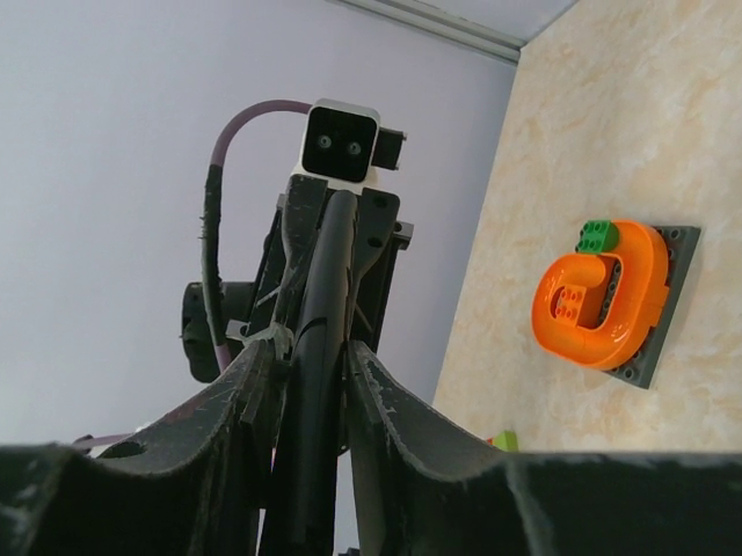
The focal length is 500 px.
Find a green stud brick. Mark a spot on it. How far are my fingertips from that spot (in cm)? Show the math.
Where the fingertips would meet: pixel (310, 350), depth ≈ 14.9 cm
Green stud brick: pixel (598, 234), depth ≈ 44.0 cm
Forward = object depth - fingertip depth = 44.0 - 14.9 = 29.1 cm
Right of the fingertips ≈ 24.7 cm
Down from the fingertips ≈ -6.2 cm
Distance = √(forward² + right² + down²) = √(29.1² + 24.7² + (-6.2)²) = 38.7 cm
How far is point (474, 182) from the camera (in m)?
0.827
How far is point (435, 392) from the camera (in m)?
0.820
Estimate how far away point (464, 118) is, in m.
0.824
